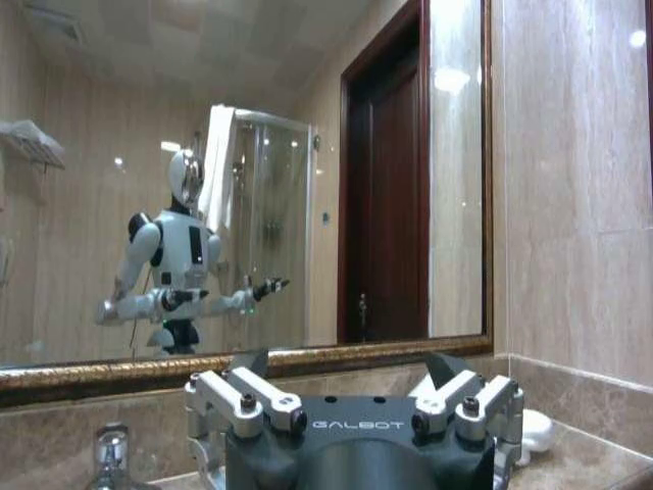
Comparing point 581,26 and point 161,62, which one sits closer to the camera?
point 581,26

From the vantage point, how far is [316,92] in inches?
93.92

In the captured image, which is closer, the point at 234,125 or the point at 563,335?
the point at 563,335

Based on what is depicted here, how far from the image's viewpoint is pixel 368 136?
6.436ft

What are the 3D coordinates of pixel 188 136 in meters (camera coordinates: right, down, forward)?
(-1.147, -0.659, 2.654)

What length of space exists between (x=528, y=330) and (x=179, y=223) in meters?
1.31

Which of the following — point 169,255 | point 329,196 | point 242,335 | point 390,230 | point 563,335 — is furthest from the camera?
point 242,335

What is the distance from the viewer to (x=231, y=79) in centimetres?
252.4

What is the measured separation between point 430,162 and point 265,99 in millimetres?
1743

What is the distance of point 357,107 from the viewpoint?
202.7 centimetres

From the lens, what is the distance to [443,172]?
1.34 m

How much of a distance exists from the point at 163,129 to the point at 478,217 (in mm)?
2406

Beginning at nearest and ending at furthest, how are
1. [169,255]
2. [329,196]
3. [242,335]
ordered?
[169,255]
[329,196]
[242,335]

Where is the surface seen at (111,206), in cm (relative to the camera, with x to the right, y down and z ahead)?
(-159.8, -21.5, 240.2)

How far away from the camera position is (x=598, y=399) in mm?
825

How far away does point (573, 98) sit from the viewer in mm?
940

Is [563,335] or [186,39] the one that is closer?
[563,335]

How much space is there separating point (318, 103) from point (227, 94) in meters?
0.82

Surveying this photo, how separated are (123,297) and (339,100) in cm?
142.8

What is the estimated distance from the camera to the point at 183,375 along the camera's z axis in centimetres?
61.4

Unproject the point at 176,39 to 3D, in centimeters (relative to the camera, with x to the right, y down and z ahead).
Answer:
(-102.4, -101.9, 218.0)

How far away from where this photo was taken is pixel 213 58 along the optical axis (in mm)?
2331

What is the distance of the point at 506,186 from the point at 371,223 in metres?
0.86
